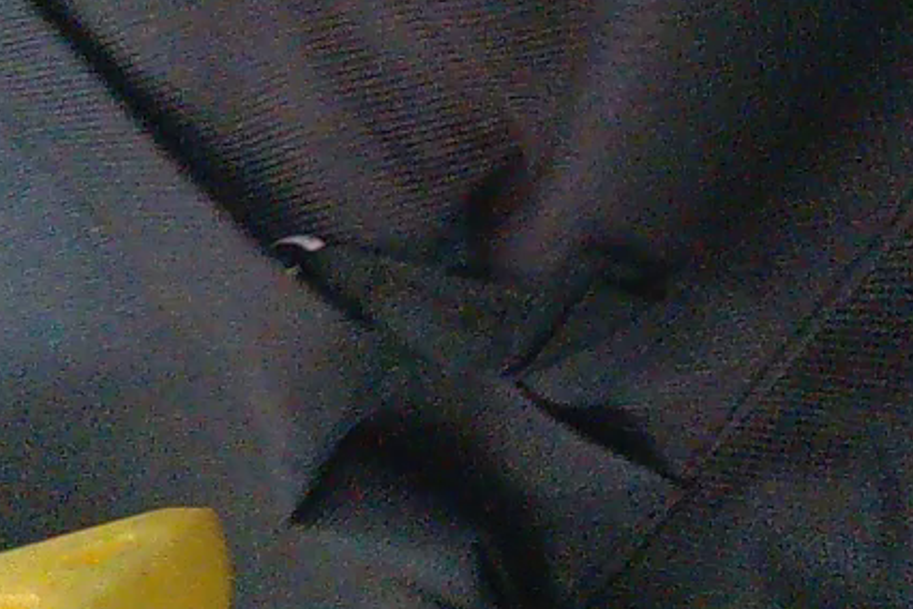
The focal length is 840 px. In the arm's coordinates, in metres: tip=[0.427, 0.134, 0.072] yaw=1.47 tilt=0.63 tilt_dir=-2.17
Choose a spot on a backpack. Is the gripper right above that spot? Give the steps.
Backpack: at (536, 361)
Where the gripper would land: (645, 504)
Error right in the image: about -0.010 m
Error up in the image: about 0.019 m
Image right, in the arm's axes = (cos(yaw), sin(yaw)) = (cos(1.47), sin(1.47)) = (0.101, 0.995)
Image up, in the arm's axes = (-sin(yaw), cos(yaw)) = (-0.995, 0.101)
Move = error right * image right + error up * image up = -0.010 * (0.101, 0.995) + 0.019 * (-0.995, 0.101) = (-0.020, -0.008) m
Goal = tip + move = (0.427, 0.134) + (-0.020, -0.008) = (0.407, 0.126) m
Length of the move = sqrt((-0.020)^2 + (-0.008)^2) = 0.022 m
Lined up (within 0.02 m)? 0.022 >= 0.02, so no
